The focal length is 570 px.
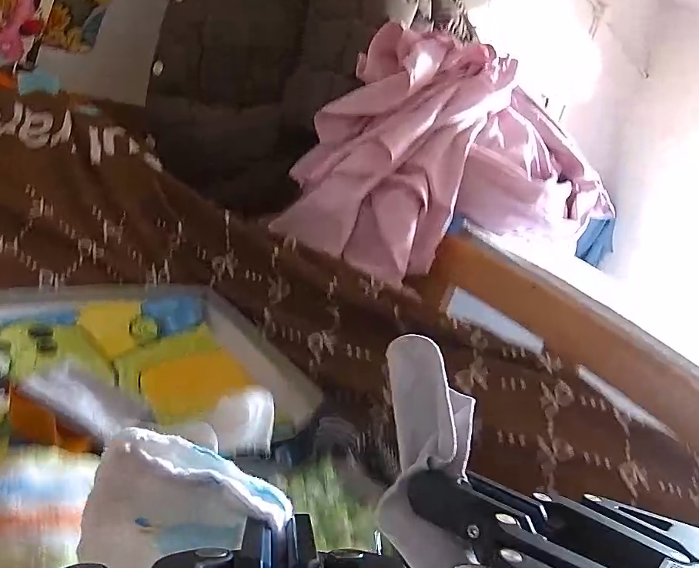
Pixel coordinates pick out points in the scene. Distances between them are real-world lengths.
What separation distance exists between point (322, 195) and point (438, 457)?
54.3 cm

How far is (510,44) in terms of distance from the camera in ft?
6.106

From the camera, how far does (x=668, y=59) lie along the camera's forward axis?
262.2cm

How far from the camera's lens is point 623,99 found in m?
2.630

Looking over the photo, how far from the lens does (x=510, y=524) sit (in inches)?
6.13

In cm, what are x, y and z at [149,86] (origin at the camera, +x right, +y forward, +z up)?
(-33.2, 92.3, 35.6)

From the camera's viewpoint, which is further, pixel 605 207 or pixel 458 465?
pixel 605 207

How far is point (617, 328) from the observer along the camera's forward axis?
572 millimetres

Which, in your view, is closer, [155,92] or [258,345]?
[258,345]

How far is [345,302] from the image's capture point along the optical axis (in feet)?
1.958

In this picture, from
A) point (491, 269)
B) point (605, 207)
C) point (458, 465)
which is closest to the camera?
point (458, 465)

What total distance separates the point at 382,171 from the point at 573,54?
190.9 centimetres

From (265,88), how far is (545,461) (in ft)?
2.281

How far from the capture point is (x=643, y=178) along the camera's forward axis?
8.907 feet

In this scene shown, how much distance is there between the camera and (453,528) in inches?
6.49

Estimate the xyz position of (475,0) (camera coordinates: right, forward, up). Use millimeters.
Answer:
(402, 1602, 887)

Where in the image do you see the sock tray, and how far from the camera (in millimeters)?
[250, 339], 570 millimeters

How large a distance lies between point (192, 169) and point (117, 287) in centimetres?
34.9

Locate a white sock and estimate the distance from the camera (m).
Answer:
[181, 500], 0.135 m
